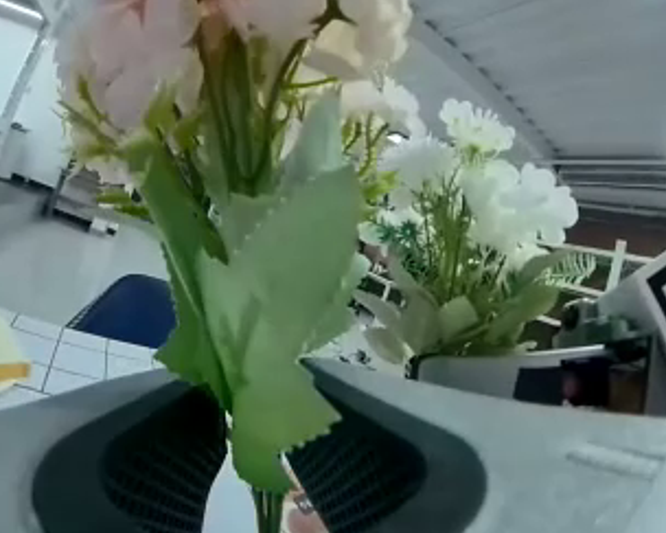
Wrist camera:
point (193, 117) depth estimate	0.083 m.
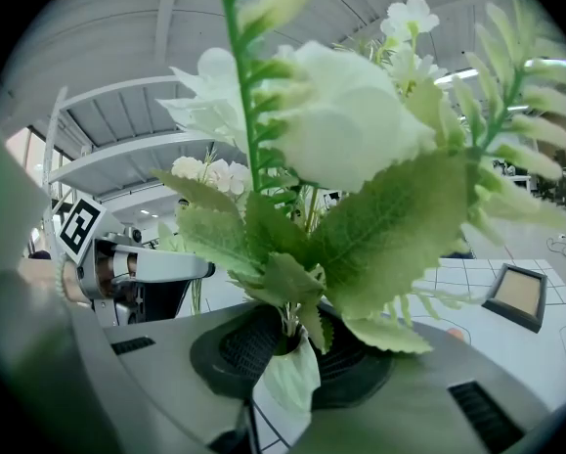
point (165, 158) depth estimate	0.696 m.
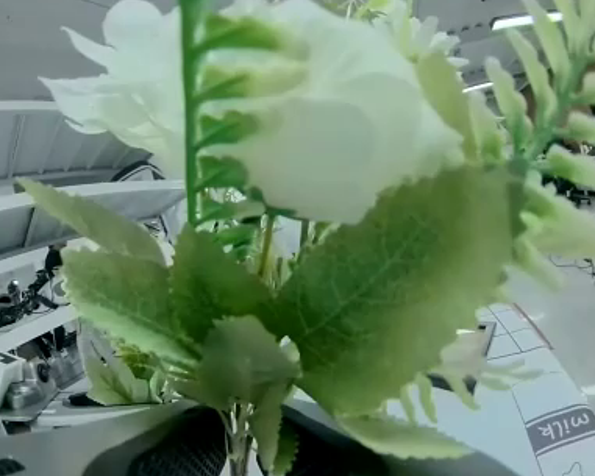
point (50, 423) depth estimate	0.069 m.
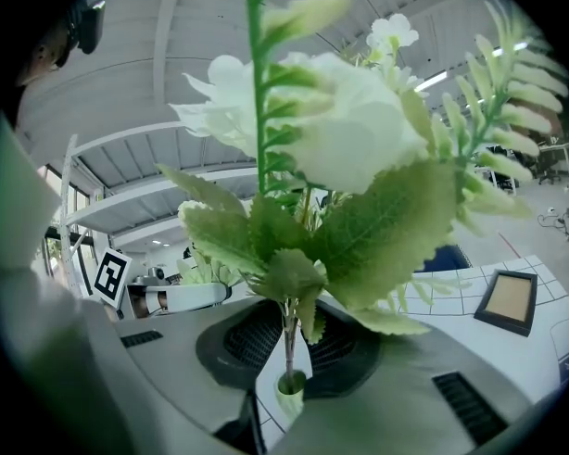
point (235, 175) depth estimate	0.809 m.
